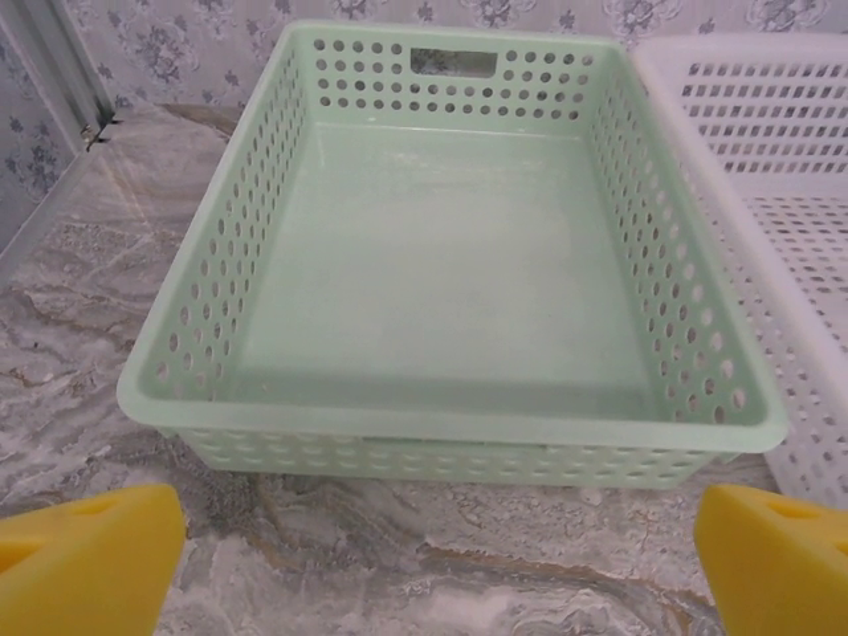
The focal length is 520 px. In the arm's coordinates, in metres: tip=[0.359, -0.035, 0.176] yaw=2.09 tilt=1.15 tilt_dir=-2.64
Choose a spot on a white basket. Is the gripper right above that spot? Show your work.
White basket: pixel (763, 98)
Where the gripper would land: below the picture
Error right in the picture ≈ 0.239 m
Error up in the picture ≈ 0.327 m
Picture right, in the arm's axes = (cos(yaw), sin(yaw)) = (cos(2.09), sin(2.09)) = (-0.496, 0.868)
Picture up, in the arm's axes = (-sin(yaw), cos(yaw)) = (-0.868, -0.496)
Move = error right · picture right + error up · picture up = 0.239 · (-0.496, 0.868) + 0.327 · (-0.868, -0.496) = (-0.402, 0.045) m
New position = tip + move = (0.359, -0.035) + (-0.402, 0.045) = (-0.043, 0.010) m
Length of the move = √((-0.402)² + 0.045²) = 0.405 m
Lined up (within 0.02 m)? 0.405 ≥ 0.02, so no
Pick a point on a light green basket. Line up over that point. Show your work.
Light green basket: pixel (445, 272)
Where the gripper would land: below the picture
Error right in the picture ≈ 0.013 m
Error up in the picture ≈ 0.212 m
Picture right, in the arm's axes = (cos(yaw), sin(yaw)) = (cos(2.09), sin(2.09)) = (-0.496, 0.868)
Picture up, in the arm's axes = (-sin(yaw), cos(yaw)) = (-0.868, -0.496)
Move = error right · picture right + error up · picture up = 0.013 · (-0.496, 0.868) + 0.212 · (-0.868, -0.496) = (-0.190, -0.094) m
New position = tip + move = (0.359, -0.035) + (-0.190, -0.094) = (0.169, -0.129) m
Length of the move = √((-0.190)² + (-0.094)²) = 0.212 m
Already lined up (within 0.02 m)? 0.212 ≥ 0.02, so no
